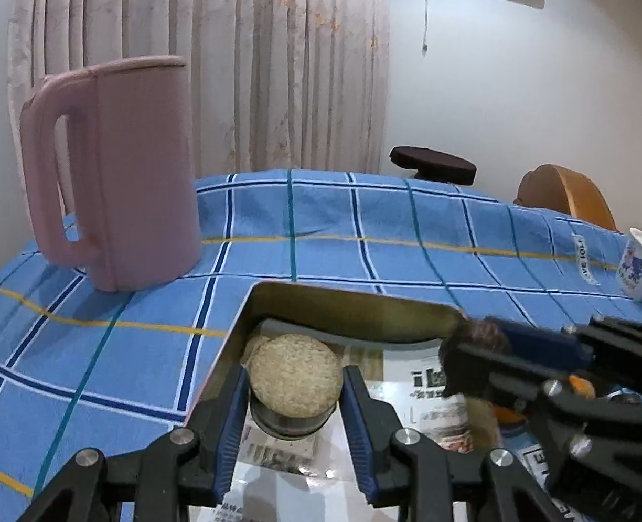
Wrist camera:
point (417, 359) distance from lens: 22.3 centimeters.
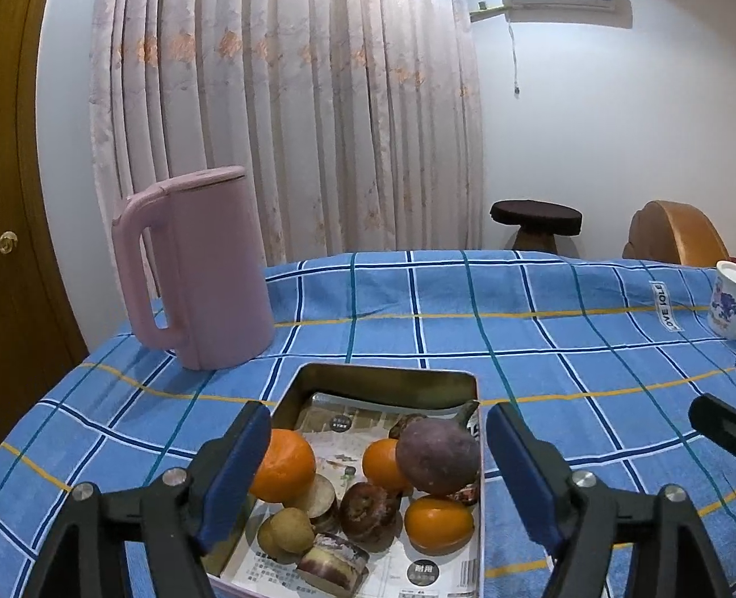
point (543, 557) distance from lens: 15.0 centimeters.
